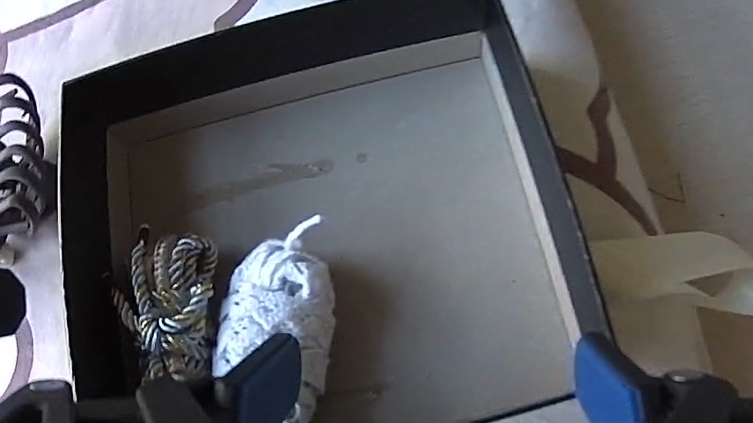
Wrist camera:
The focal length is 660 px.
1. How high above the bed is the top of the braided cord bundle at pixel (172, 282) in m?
roughly 0.050 m
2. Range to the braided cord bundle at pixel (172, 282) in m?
roughly 0.256 m
